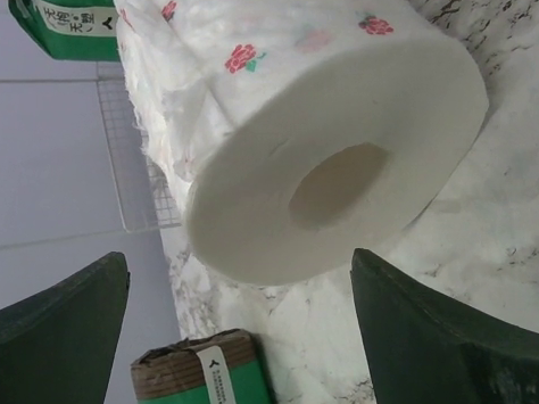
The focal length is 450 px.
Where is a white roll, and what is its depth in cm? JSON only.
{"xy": [307, 110], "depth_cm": 11.7}
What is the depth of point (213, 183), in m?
0.124
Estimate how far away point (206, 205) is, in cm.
13.0
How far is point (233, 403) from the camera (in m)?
0.338
